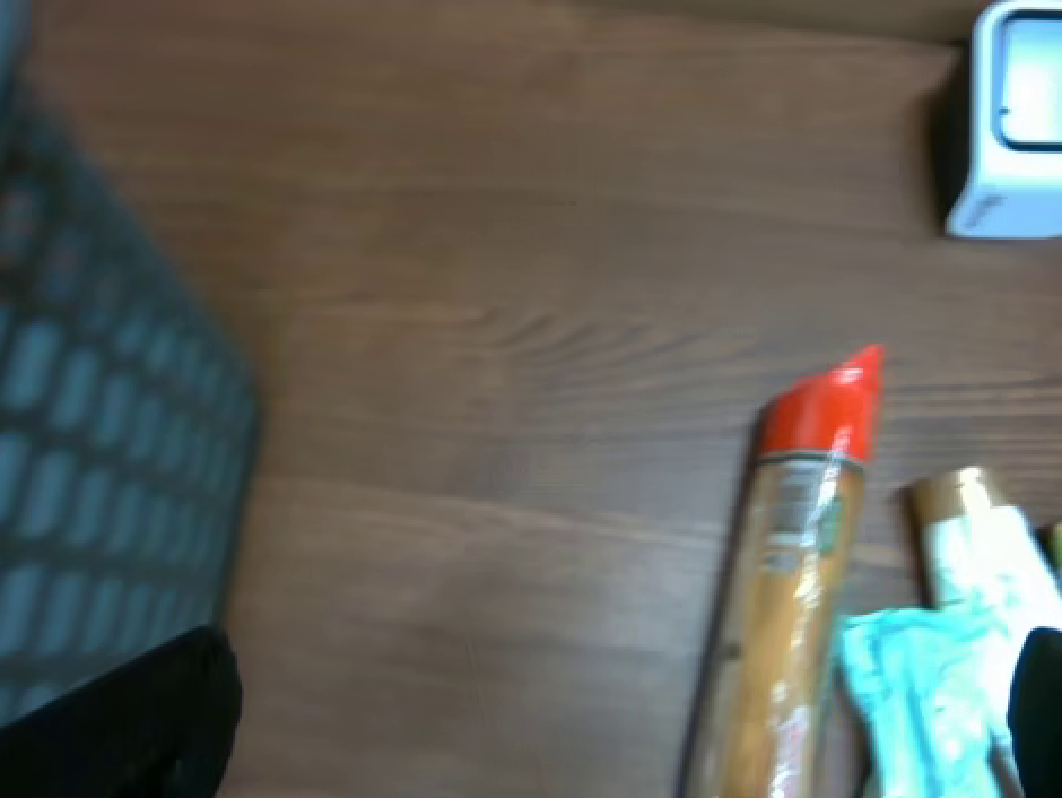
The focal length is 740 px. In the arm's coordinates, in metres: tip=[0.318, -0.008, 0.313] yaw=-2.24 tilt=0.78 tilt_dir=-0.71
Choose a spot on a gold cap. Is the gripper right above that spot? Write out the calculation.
Gold cap: at (959, 493)
Where the gripper would land: (583, 661)
Offset right in the image: about 0.201 m
Offset up in the image: about 0.088 m
Image right, in the arm's axes = (cos(yaw), sin(yaw)) = (cos(-2.24), sin(-2.24)) = (-0.620, -0.784)
Image up, in the arm's axes = (-sin(yaw), cos(yaw)) = (0.784, -0.620)
Move = offset right * image right + offset up * image up = 0.201 * (-0.620, -0.784) + 0.088 * (0.784, -0.620) = (-0.056, -0.212) m
Goal = tip + move = (0.318, -0.008) + (-0.056, -0.212) = (0.262, -0.220) m
Distance to move = sqrt((-0.056)^2 + (-0.212)^2) = 0.219 m
Lined up (within 0.02 m)? 0.219 >= 0.02, so no
